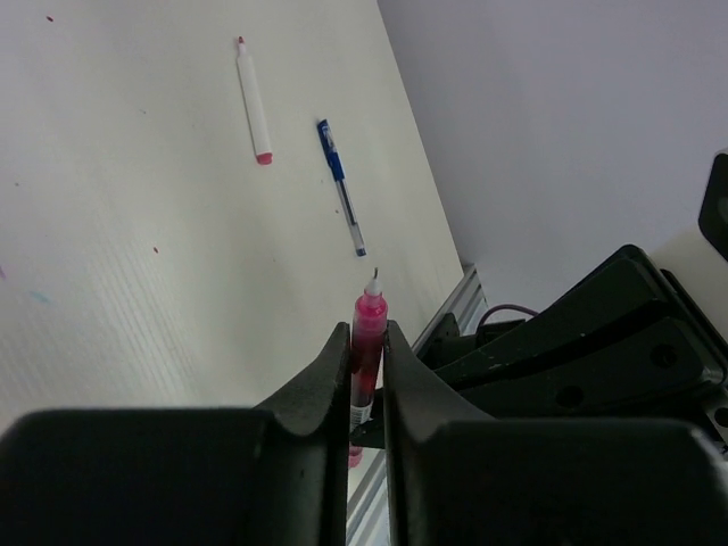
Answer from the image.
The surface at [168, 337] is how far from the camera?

26.7 cm

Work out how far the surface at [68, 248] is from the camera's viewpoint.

22.8 cm

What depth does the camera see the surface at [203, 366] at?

28.4 cm

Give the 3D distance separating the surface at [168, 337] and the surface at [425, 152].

64.2 cm

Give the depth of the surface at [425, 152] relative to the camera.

81.0 cm

